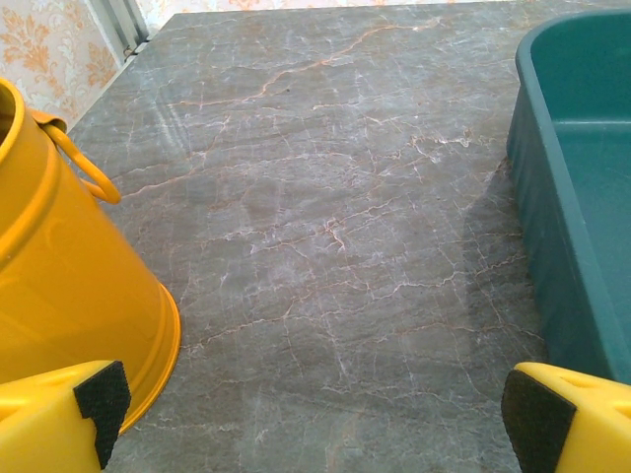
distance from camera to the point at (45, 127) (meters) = 0.12
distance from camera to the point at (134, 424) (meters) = 0.16
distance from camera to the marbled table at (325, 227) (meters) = 0.21
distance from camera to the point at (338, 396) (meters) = 0.16
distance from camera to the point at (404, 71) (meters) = 0.31
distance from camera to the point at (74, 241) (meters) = 0.12
